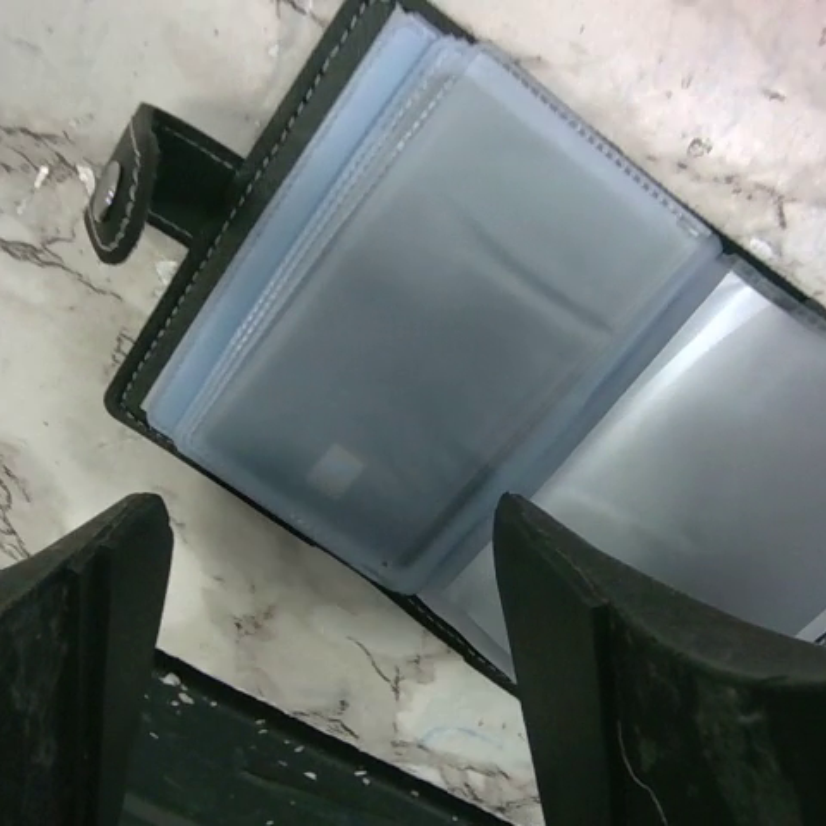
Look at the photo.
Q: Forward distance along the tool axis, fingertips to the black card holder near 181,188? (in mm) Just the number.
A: 48
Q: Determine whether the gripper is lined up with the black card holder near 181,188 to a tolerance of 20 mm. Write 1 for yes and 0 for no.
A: 0
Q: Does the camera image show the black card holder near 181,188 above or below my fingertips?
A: above
